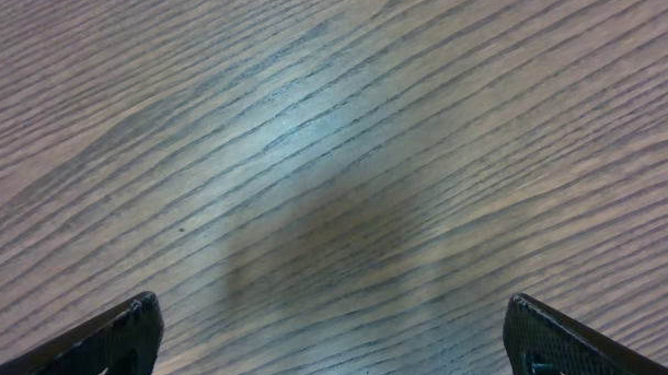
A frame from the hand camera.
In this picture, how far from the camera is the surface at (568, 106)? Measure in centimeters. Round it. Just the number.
18
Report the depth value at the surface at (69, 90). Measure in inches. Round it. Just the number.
7
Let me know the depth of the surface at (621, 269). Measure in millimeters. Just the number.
181
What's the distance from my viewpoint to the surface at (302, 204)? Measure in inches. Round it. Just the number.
7
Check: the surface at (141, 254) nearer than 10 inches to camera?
yes
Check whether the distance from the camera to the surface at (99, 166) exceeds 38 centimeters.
no
